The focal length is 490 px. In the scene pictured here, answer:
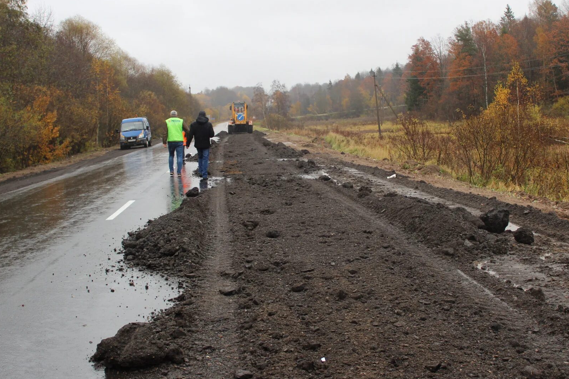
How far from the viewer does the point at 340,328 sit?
4.34m

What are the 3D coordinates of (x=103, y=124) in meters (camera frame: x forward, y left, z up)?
(40.26, 14.71, 5.34)

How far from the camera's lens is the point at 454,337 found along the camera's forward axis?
407 cm

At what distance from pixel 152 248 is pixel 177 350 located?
11.0 feet

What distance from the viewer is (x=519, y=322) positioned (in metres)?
4.31

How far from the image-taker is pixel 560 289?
516cm

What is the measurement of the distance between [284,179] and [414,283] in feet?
30.3

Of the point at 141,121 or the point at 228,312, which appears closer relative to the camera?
the point at 228,312

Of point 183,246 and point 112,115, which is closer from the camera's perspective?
point 183,246

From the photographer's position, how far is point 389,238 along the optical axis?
24.4 feet

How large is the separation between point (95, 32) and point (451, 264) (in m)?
60.0

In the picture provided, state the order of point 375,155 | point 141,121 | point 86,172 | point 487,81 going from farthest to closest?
point 487,81 → point 141,121 → point 375,155 → point 86,172

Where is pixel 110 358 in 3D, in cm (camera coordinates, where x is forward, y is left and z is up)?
(397, 137, -133)

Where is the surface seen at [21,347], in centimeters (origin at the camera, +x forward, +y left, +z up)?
(437, 227, -137)

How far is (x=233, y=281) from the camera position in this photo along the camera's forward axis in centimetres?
580

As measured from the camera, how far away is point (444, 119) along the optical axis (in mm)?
63947

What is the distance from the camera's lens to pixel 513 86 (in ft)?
118

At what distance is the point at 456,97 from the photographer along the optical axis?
65285mm

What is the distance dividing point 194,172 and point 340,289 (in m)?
12.6

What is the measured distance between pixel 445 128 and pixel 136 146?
25938 mm

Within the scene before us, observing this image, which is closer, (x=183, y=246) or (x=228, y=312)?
(x=228, y=312)

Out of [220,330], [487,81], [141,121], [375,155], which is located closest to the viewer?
[220,330]

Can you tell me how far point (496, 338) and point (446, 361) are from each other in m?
0.63
